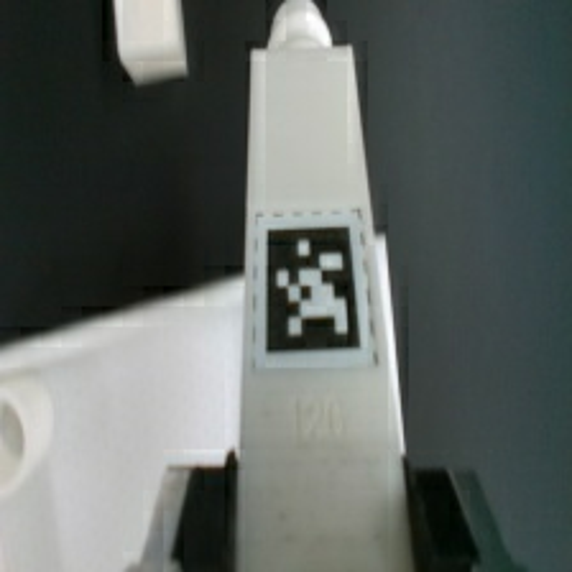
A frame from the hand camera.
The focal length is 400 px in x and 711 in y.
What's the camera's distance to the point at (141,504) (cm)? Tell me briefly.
About 23.9 centimeters.
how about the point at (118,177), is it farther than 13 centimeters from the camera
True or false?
true
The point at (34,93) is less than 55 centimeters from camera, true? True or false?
true
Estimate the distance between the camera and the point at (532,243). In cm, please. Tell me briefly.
27.0 centimeters.
